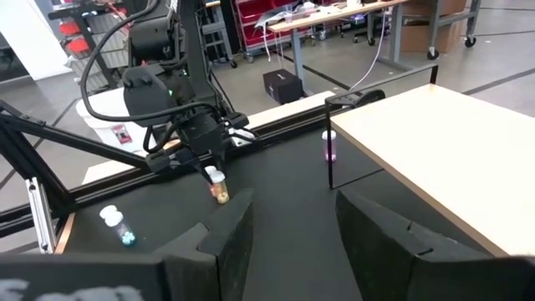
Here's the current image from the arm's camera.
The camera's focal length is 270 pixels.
fingers to the small white-capped bottle near (110, 214) forward along the approach axis: 28.5 centimeters
range to the white cap near (216, 176) from gripper tips: 39.8 centimeters
lateral correction for the small white-capped bottle near (110, 214): 27.4 centimeters to the left
the small white-capped bottle near (110, 214) vert. offset from the tool axis, wrist cam: 19.9 centimeters down
